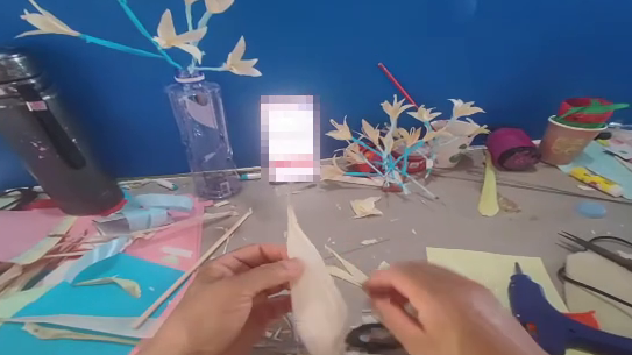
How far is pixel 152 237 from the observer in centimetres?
44.1

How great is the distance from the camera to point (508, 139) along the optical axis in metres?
0.601

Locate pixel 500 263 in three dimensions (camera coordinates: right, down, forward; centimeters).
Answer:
(20.3, 12.8, 41.2)

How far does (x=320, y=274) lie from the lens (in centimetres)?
26.7

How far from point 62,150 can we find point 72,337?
0.258 m

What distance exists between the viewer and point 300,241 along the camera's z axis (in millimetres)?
281

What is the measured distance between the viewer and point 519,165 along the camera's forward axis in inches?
23.38

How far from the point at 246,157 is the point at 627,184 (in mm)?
570

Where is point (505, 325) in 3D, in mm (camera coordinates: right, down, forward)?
(118, 124, 229)

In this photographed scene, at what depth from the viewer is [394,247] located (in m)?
0.442

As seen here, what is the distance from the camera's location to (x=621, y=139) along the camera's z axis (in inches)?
27.36

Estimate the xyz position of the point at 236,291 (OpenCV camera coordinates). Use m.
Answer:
(-0.051, 0.097, 0.226)

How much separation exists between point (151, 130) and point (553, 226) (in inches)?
22.09

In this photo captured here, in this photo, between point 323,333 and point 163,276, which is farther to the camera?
point 163,276

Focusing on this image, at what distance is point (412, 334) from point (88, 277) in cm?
32.4

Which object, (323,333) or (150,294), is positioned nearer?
(323,333)

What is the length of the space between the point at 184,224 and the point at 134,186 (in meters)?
0.153

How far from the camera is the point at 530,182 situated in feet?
1.893

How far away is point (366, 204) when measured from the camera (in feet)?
1.643

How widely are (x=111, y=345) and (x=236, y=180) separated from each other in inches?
12.23
